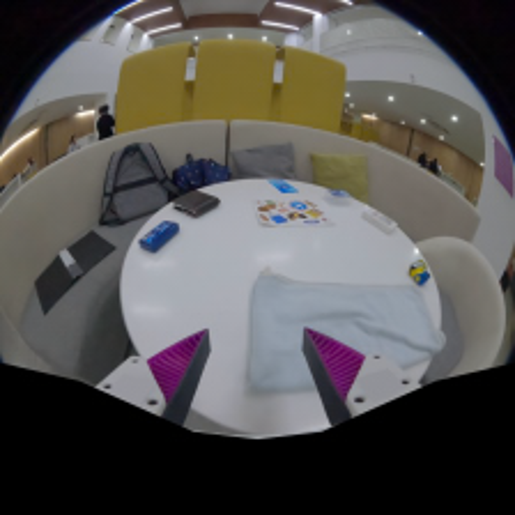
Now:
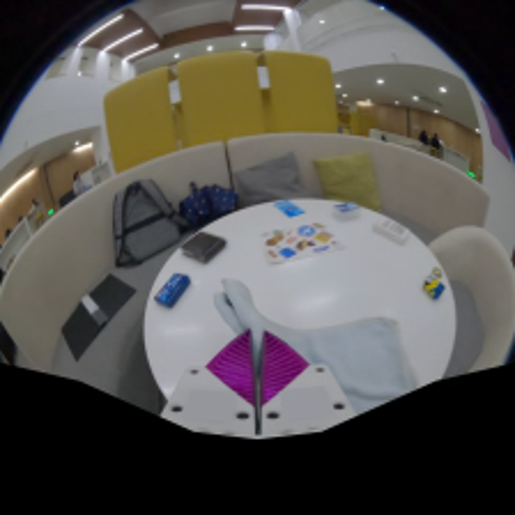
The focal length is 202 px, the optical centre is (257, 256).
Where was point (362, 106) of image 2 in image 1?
[366, 119]
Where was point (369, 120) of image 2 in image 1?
[370, 133]
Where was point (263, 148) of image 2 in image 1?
[264, 133]
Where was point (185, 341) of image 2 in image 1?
[165, 283]
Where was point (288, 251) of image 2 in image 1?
[279, 218]
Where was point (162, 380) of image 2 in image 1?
[133, 322]
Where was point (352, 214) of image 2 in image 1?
[344, 201]
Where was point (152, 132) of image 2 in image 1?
[161, 100]
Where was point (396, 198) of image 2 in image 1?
[385, 204]
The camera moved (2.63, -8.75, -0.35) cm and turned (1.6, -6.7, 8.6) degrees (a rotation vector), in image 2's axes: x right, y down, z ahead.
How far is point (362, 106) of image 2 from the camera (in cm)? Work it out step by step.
In image 1: (366, 119)
Lens distortion: too large to triangulate
Depth by eye: about 623.5 cm
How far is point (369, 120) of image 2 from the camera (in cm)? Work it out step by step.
In image 1: (370, 133)
Lens distortion: too large to triangulate
Depth by eye: about 567.4 cm
